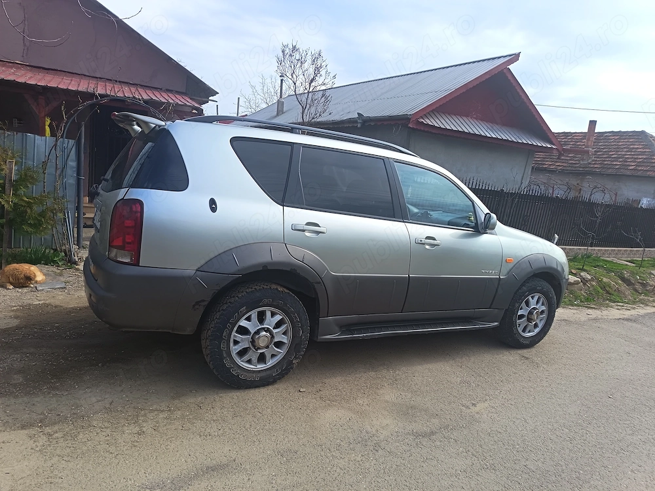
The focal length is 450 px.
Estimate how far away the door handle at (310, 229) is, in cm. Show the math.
Edge pixels: (291, 226), (326, 230)
Actual size ≈ 23.6 cm
Size in pixels = √((326 − 291)² + (230 − 226)²) = 35 px
Distance = focal length × actual size / size in pixels = 450 × 23.6 / 35 = 303.4 cm
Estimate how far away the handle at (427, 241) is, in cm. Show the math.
Edge pixels: (414, 241), (440, 242)
Actual size ≈ 20.6 cm
Size in pixels = √((440 − 414)² + (242 − 241)²) = 26 px
Distance = focal length × actual size / size in pixels = 450 × 20.6 / 26 = 356.5 cm
